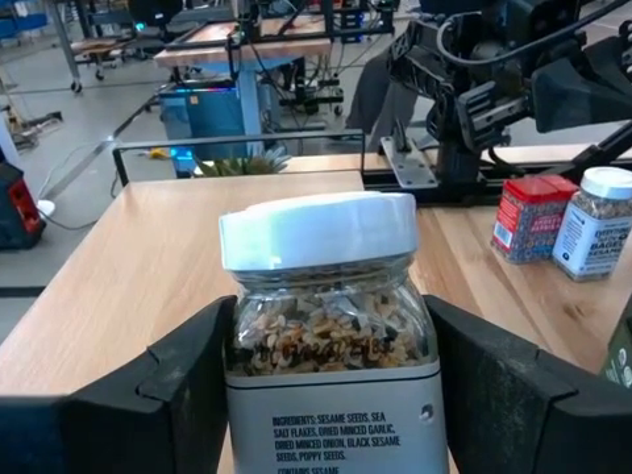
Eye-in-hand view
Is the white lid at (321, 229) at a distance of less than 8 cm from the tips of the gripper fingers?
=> Yes.
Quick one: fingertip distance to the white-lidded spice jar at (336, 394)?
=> About 0.030 m.
